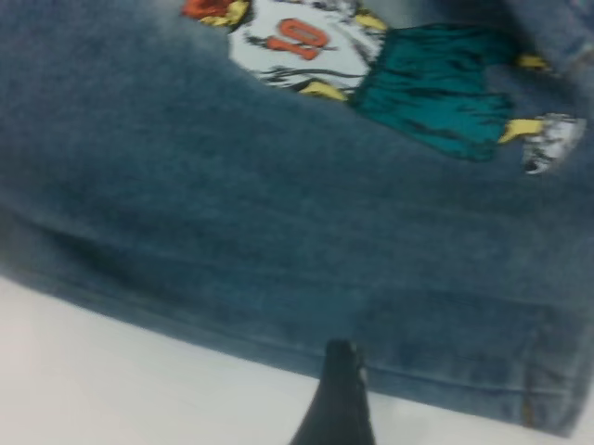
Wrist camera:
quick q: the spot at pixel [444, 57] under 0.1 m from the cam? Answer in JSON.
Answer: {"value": false}
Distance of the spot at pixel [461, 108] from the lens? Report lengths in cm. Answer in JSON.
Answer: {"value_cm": 21.9}
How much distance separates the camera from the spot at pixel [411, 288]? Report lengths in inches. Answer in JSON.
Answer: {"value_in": 8.6}
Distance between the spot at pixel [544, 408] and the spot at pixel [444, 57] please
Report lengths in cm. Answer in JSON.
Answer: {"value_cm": 14.0}
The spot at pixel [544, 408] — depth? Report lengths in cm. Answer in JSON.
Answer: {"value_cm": 21.2}
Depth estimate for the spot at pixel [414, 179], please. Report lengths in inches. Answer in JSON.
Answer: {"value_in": 8.5}
